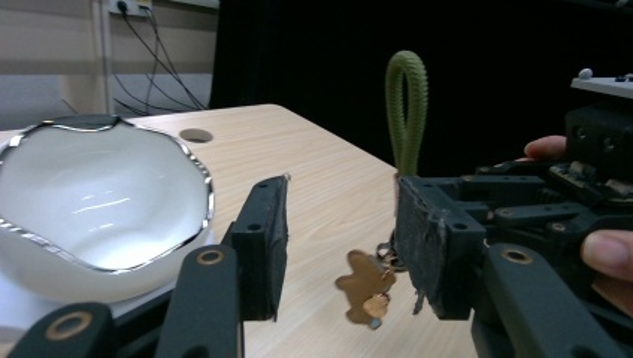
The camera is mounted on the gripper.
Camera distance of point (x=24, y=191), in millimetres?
194
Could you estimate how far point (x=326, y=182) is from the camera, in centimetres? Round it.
47
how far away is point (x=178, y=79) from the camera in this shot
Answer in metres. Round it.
1.77
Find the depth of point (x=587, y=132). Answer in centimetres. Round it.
18
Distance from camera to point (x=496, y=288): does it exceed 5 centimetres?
yep
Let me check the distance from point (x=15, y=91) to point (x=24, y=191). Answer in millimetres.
2305
